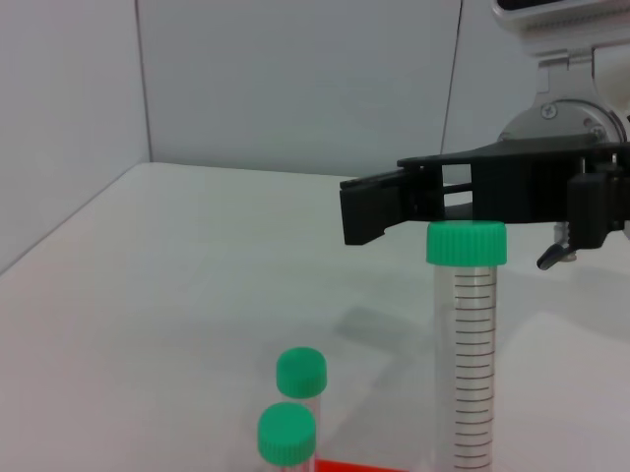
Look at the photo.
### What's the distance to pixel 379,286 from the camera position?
Around 52.9 centimetres

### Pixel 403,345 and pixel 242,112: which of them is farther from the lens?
Pixel 242,112

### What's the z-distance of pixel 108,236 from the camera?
Around 59.0 centimetres

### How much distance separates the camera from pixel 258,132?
Around 76.5 centimetres

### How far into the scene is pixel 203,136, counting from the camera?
Around 77.2 centimetres

